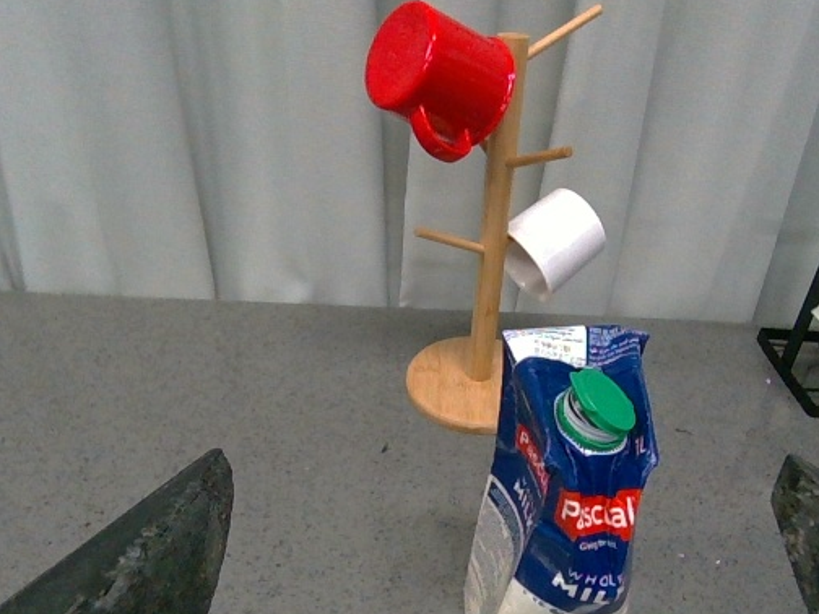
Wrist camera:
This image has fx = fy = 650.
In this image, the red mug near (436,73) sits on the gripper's left.
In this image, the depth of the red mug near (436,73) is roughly 38 cm.
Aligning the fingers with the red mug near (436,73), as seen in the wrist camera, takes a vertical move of 2 cm up.
